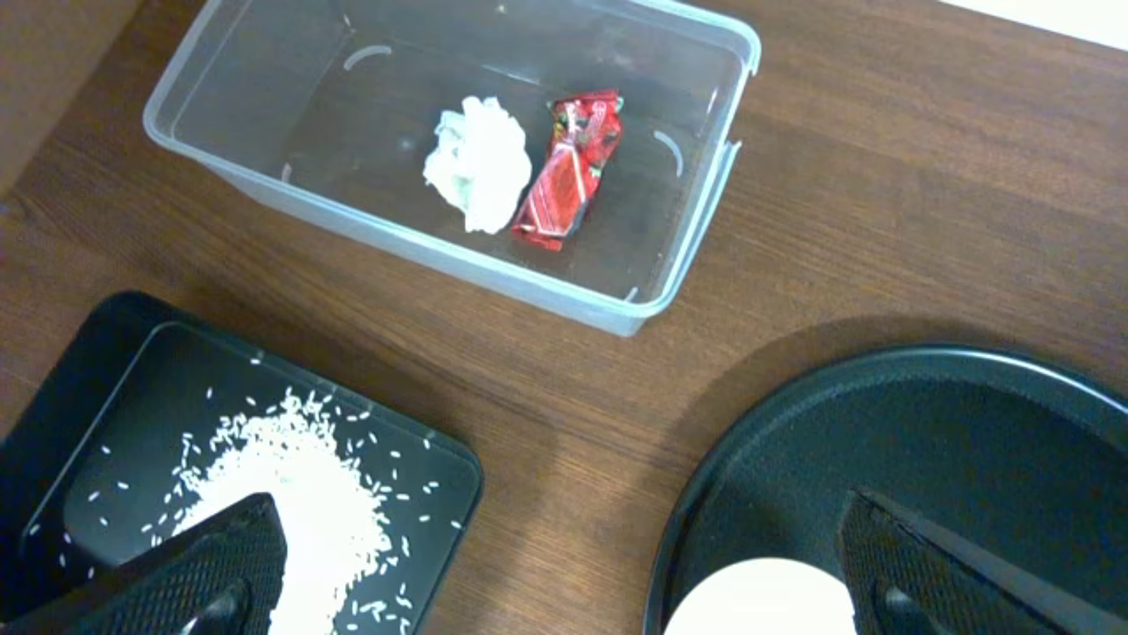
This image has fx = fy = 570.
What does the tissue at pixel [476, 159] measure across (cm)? Somewhere near 6.9cm.
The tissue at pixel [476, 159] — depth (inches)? Its depth is about 14.7in.
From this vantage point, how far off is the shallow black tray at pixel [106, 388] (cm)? It's roughly 37.2cm from the lens.
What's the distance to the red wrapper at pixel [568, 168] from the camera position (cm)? Estimated at 37.2cm.
